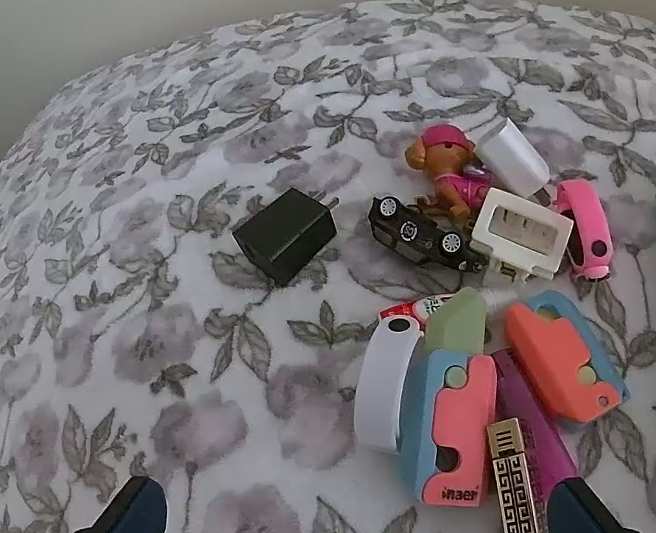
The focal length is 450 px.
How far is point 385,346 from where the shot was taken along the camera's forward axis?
0.190 meters

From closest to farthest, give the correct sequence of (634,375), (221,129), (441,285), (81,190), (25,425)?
(634,375)
(441,285)
(25,425)
(221,129)
(81,190)

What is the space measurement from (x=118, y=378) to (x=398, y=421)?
201mm

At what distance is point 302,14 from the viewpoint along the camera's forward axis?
1.737 feet

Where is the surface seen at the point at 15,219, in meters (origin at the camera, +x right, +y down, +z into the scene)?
(-0.392, -0.078, 0.473)

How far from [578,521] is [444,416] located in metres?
0.104

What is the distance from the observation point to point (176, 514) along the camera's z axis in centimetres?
21.4

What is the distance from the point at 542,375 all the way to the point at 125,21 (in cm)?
77.8

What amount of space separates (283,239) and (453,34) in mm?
306

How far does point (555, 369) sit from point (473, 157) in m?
0.143

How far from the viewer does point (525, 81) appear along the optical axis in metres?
0.337

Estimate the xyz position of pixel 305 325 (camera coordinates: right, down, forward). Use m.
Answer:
(-0.013, 0.034, 0.261)

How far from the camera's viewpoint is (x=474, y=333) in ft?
0.667

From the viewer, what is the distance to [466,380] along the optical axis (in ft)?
0.623

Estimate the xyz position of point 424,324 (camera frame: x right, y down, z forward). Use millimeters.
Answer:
(48, 28, 219)

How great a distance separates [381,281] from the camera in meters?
0.264

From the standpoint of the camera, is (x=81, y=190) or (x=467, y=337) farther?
(x=81, y=190)

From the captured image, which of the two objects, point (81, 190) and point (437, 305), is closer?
point (437, 305)

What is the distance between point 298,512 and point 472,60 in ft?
1.195

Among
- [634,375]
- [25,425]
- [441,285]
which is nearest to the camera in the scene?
[634,375]

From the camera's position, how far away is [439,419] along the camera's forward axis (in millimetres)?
183

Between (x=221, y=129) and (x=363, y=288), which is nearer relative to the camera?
(x=363, y=288)

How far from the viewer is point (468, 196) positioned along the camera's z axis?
0.845 feet
